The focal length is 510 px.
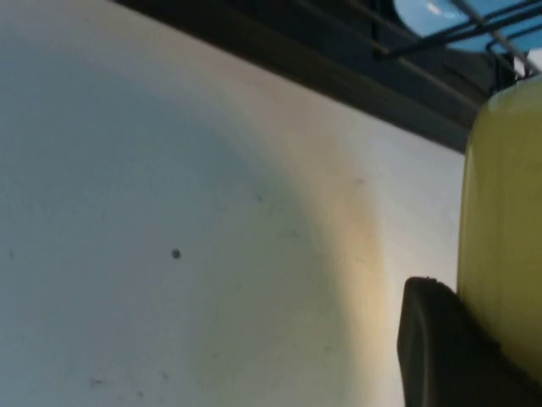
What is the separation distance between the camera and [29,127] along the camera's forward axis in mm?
146

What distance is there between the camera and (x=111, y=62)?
167 mm

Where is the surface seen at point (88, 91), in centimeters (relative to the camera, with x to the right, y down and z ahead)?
(-5.5, -3.7, 16.0)

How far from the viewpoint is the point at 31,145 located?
0.145 m

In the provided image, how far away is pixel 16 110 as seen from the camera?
0.473ft

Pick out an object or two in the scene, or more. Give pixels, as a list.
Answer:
- plate (504, 212)

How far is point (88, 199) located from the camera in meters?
0.154

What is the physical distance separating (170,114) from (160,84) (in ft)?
0.036

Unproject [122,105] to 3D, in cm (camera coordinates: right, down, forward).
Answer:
(-4.6, -3.4, 16.7)

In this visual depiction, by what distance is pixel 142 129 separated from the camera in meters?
0.171

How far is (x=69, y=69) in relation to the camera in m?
0.157

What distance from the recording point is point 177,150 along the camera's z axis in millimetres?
179

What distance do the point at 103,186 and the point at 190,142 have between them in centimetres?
3.8

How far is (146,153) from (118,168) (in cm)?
1.2

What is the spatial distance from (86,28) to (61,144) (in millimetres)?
40
